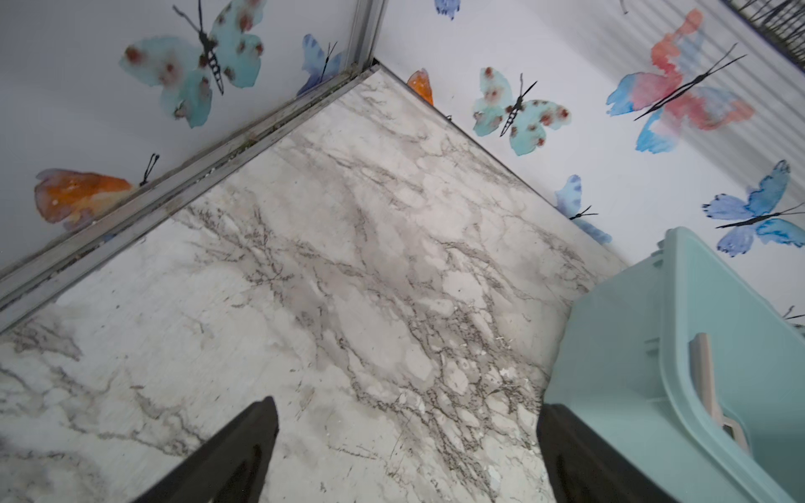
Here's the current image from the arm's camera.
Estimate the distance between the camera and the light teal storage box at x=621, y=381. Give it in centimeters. About 22.2 cm from the camera.
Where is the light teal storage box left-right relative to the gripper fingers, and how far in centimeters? My estimate is 17.0 cm to the right.
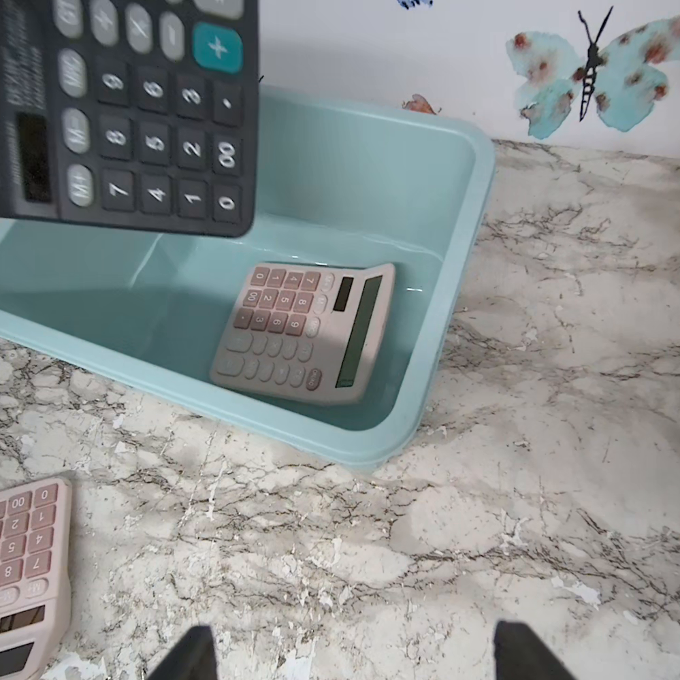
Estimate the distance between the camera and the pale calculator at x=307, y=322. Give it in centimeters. About 37.9 cm from the camera.
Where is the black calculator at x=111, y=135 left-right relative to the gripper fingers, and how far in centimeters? My estimate is 10.0 cm to the left.
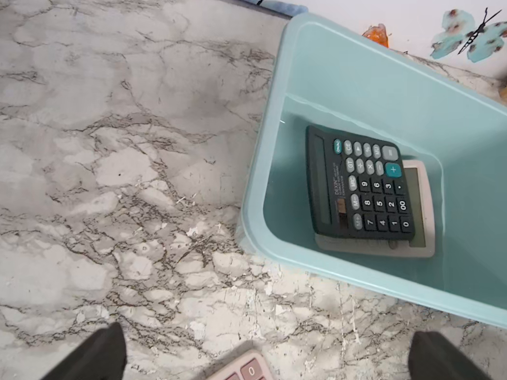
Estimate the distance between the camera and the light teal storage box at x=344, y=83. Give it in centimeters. About 35.1 cm from the camera.
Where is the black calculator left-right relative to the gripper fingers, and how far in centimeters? My estimate is 10.4 cm to the right.
